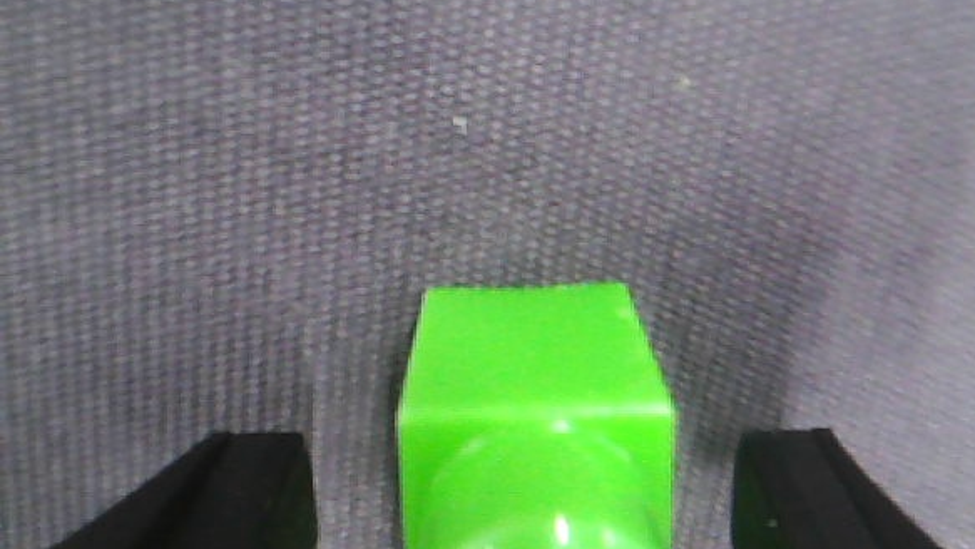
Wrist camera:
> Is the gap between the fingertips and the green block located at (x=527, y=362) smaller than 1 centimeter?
No
